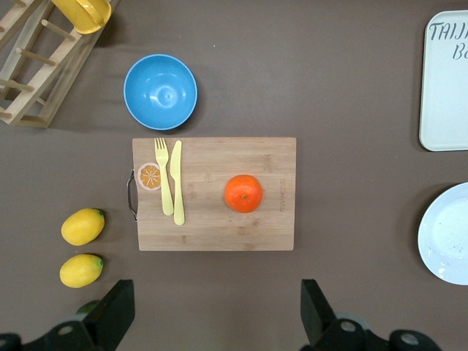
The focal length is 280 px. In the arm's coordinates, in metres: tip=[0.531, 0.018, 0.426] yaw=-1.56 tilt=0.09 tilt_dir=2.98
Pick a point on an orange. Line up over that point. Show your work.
Orange: pixel (243, 190)
Spot straight below the gripper: (234, 172)
Gap right in the image ≈ 0.017 m
Gap up in the image ≈ -0.024 m
Image right, in the arm's axes = (cos(yaw), sin(yaw)) = (cos(-1.56), sin(-1.56)) = (0.011, -1.000)
Image up, in the arm's axes = (-sin(yaw), cos(yaw)) = (1.000, 0.011)
Move = gap right × image right + gap up × image up = 0.017 × (0.011, -1.000) + (-0.024) × (1.000, 0.011) = (-0.024, -0.017) m
Target = tip + move = (0.531, 0.018) + (-0.024, -0.017) = (0.507, 0.001) m
Distance to move = √((-0.024)² + (-0.017)²) = 0.029 m
Already lined up (within 0.02 m)? 0.029 ≥ 0.02, so no
